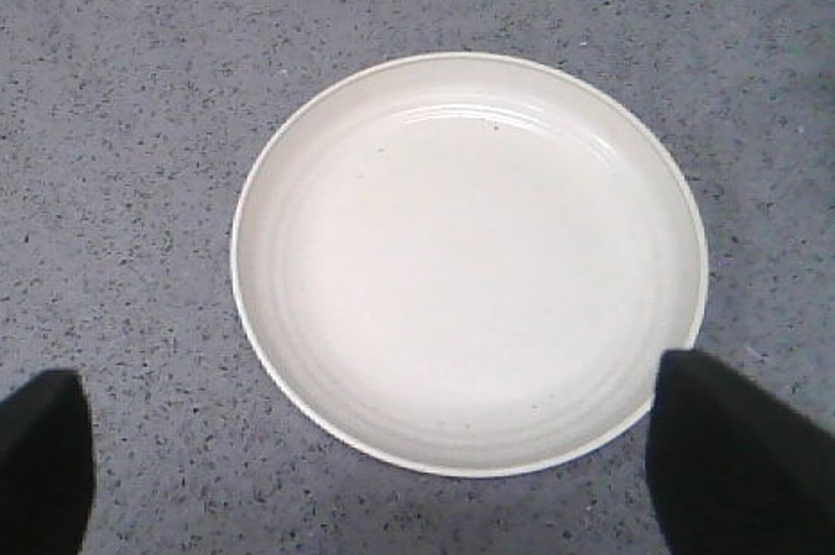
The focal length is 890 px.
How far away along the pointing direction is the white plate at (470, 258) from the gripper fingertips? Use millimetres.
250 millimetres
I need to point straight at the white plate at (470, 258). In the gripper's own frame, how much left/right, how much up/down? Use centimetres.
right by 5.1 centimetres, down by 9.7 centimetres
